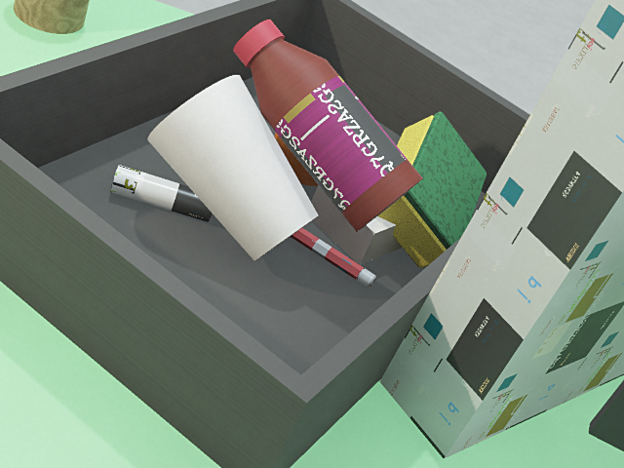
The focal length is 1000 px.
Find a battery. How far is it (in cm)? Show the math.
Position in the image: (159, 193)
Opposite edges: (114, 178), (205, 207)
Size in pixels = sqrt((205 - 114)^2 + (207 - 178)^2) = 96 px
Real size: about 5.9 cm
Depth = focal length * real size / size in pixels = 1000 * 5.9 / 96 = 61.5 cm
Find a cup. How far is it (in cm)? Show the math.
Position in the image: (235, 166)
Opposite edges: (189, 101), (285, 238)
Size in pixels = sqrt((285 - 189)^2 + (238 - 101)^2) = 167 px
Real size: about 9.8 cm
Depth = focal length * real size / size in pixels = 1000 * 9.8 / 167 = 58.7 cm
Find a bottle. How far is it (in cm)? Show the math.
Position in the image: (326, 126)
Opposite edges: (249, 32), (390, 205)
Size in pixels = sqrt((390 - 249)^2 + (205 - 32)^2) = 223 px
Real size: about 13.5 cm
Depth = focal length * real size / size in pixels = 1000 * 13.5 / 223 = 60.5 cm
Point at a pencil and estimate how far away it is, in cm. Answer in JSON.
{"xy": [334, 257], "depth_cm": 65.1}
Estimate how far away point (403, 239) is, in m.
0.67
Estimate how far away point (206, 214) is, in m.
0.63
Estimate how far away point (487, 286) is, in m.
0.51
